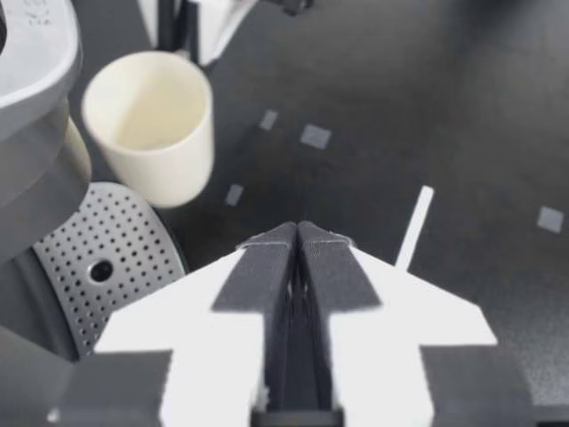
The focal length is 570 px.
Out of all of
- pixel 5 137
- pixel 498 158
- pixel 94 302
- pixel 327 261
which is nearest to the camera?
pixel 327 261

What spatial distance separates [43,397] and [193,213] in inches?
7.40

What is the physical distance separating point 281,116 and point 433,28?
17.5 centimetres

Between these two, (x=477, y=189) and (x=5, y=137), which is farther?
(x=477, y=189)

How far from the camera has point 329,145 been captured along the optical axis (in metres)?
0.495

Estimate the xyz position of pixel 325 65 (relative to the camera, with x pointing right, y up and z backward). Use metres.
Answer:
(0.022, 0.135, -0.527)

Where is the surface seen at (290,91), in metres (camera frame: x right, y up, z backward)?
(-0.011, 0.108, -0.516)

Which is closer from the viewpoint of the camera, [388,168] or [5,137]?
[5,137]

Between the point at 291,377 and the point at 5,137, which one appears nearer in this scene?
the point at 5,137

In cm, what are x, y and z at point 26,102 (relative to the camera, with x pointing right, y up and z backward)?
(-8.7, 3.4, -17.9)

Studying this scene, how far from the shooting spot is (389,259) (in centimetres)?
45.7

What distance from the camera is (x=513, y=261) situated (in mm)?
458

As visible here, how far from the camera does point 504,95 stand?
20.32 inches

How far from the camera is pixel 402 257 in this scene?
1.502 ft

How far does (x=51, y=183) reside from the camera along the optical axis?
0.782ft

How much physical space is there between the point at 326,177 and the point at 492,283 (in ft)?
0.523

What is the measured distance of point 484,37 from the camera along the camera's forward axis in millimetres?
540

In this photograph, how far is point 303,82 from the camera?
1.706ft

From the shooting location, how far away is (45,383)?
329 mm

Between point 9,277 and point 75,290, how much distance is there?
1.73 inches

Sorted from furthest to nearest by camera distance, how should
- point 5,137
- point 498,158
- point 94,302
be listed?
point 498,158 > point 94,302 > point 5,137

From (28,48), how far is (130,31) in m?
0.382

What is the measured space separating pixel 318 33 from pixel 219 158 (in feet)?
0.525
